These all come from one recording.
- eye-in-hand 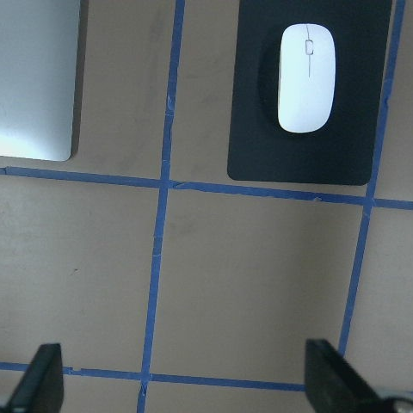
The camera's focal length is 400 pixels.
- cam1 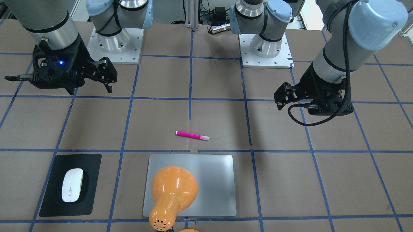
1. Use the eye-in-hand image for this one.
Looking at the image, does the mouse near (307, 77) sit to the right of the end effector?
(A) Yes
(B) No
A
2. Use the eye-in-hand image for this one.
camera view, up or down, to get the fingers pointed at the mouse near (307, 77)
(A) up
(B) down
A
